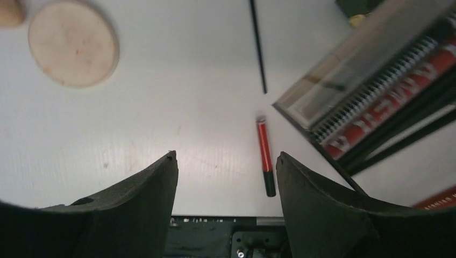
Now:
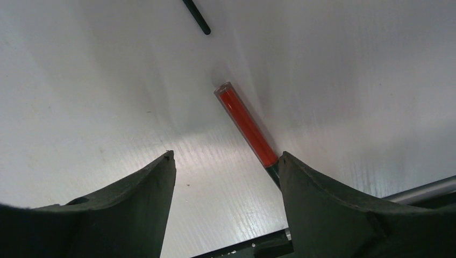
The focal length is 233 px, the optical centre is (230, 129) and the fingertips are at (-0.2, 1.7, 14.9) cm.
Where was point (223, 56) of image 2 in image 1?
[267, 107]
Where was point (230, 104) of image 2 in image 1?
[262, 131]
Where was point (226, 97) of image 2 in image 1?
[261, 126]
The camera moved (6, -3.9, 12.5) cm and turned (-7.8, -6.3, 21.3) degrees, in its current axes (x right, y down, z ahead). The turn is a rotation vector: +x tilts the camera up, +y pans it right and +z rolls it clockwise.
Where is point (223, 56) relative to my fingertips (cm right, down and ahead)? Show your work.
Match in image 1: (267, 107)
Lens distortion: small
Without the rotation = (267, 107) rotated by (7.8, 6.3, -21.3) degrees = (277, 57)
Disparity in x = 277 - 223 = 54 px
Pixels from centre = 277 - 230 = 47 px
Depth = (focal length * move right - pixels from centre * move ahead) / disparity = (233 * 6 - 47 * 12.5) / 54 = (1398 - 587.5) / 54 = 810.5 / 54 = 15.0 cm
Right of the camera = (x - centre x) * depth / focal length = (223 - 230) * 15.0 / 233 = -0.5 cm
Down from the camera = (y - centre y) * depth / focal length = (56 - 129) * 15.0 / 233 = -4.7 cm
From the fingertips = (right, down, depth) - fingertips = (-0.5, -4.7, 15.0) - (-0.2, 1.7, 14.9) = (-0.3, -6.4, 0.1) cm
Between the fingers? no
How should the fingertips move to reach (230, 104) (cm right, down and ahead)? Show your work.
Match in image 1: (262, 131)
Lens distortion: small
Without the rotation = (262, 131) rotated by (7.8, 6.3, -21.3) degrees = (281, 82)
Disparity in x = 281 - 230 = 51 px
Pixels from centre = 281 - 230 = 51 px
Depth = (focal length * move right - pixels from centre * move ahead) / disparity = (233 * 6 - 51 * 12.5) / 51 = (1398 - 637.5) / 51 = 760.5 / 51 = 14.9 cm
Right of the camera = (x - centre x) * depth / focal length = (230 - 230) * 14.9 / 233 = 0.0 cm
Down from the camera = (y - centre y) * depth / focal length = (104 - 129) * 14.9 / 233 = -1.6 cm
From the fingertips = (right, down, depth) - fingertips = (0.0, -1.6, 14.9) - (-0.2, 1.7, 14.9) = (0.2, -3.3, 0.0) cm
Between the fingers? no
